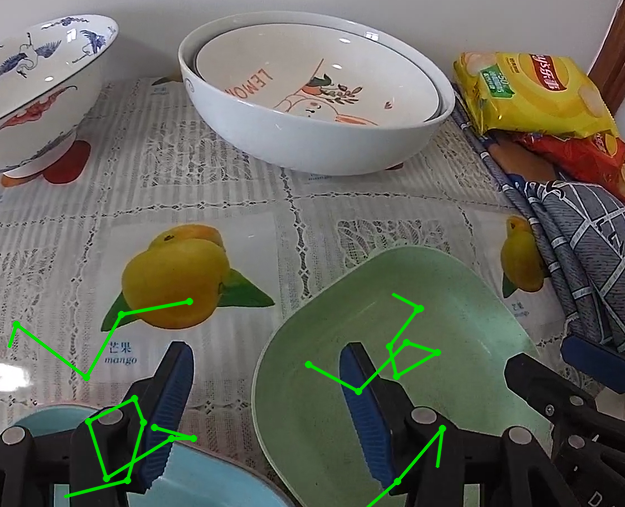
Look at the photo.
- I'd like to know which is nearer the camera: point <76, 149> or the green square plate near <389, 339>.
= green square plate near <389, 339>
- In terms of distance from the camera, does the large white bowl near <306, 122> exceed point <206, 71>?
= No
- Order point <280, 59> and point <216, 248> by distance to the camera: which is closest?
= point <216, 248>
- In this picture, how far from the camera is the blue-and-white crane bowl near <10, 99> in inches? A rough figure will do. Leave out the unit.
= 8
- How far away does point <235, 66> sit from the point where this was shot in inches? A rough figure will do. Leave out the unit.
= 10
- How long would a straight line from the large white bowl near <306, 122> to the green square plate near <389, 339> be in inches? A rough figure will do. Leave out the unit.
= 5
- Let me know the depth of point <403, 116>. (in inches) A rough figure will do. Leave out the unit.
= 10
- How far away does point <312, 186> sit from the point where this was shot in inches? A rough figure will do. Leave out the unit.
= 9
